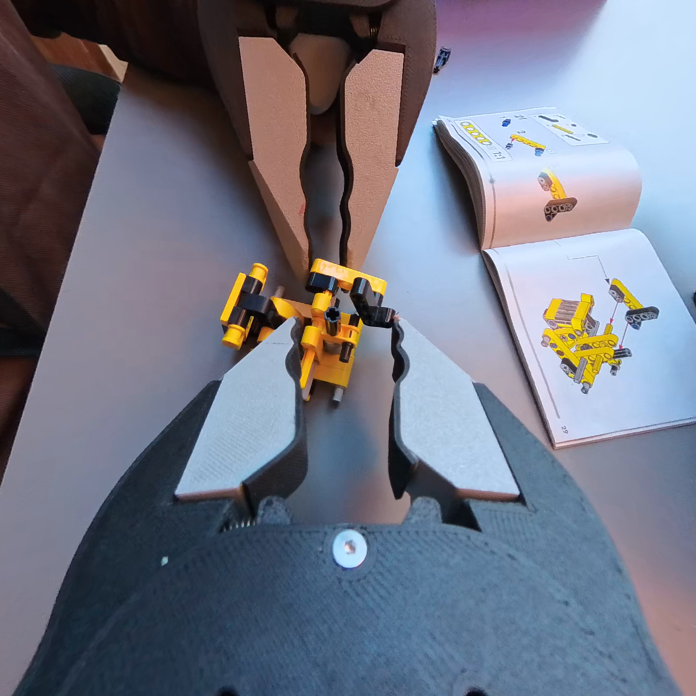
Please verify whether the lens is less than 8 cm from the spot at 387,383. Return a boolean.
False
Looking at this photo, what's the depth of the spot at 671,183 in cm?
20.4
Depth of the spot at 645,343 from the viewer in cm?
16.4
What's the range from the camera to the spot at 636,496 in cm?
14.0
Looking at this photo, what's the depth of the spot at 629,555 in cm?
13.2
